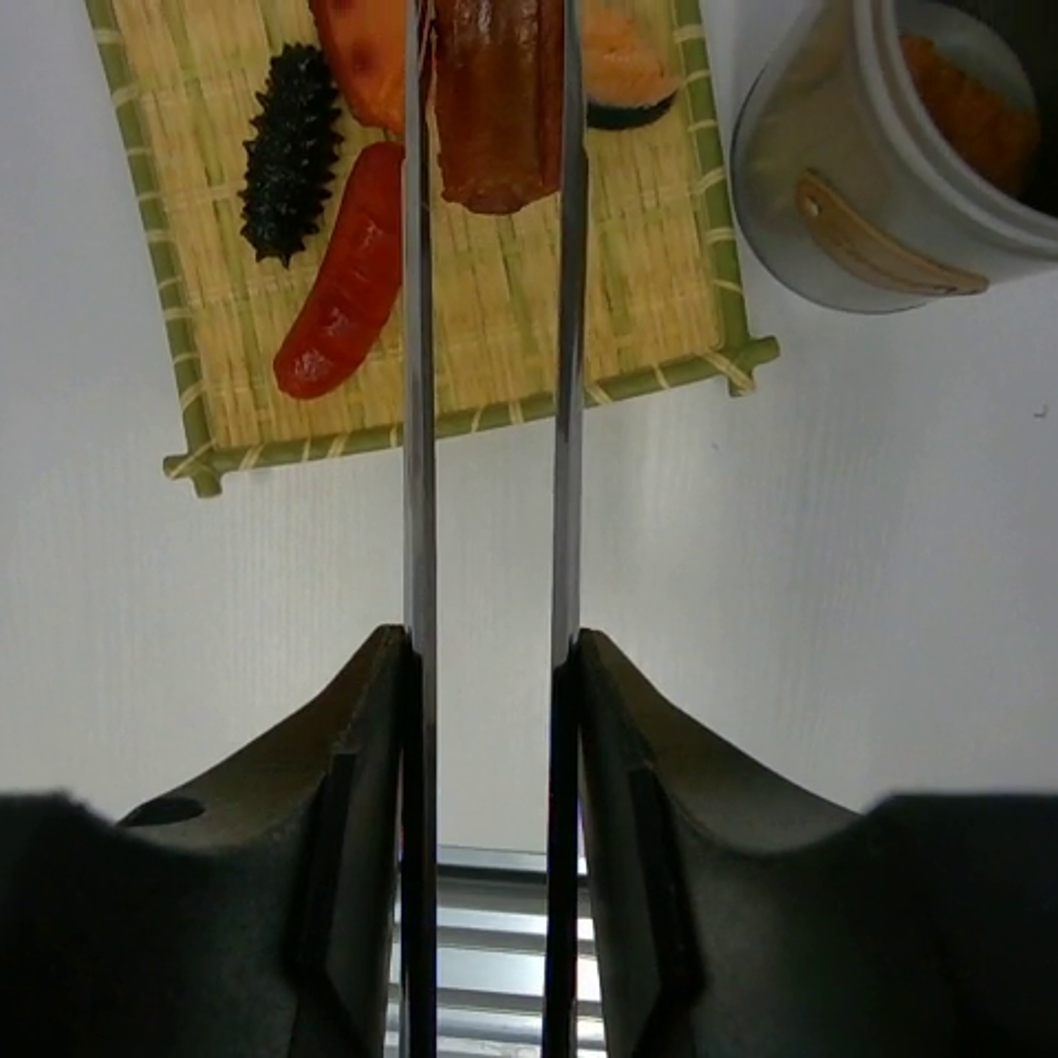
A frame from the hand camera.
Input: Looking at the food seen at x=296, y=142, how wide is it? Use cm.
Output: 3.1
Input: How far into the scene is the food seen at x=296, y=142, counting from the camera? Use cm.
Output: 29.8
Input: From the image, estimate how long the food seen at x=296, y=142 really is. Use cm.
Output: 7.2
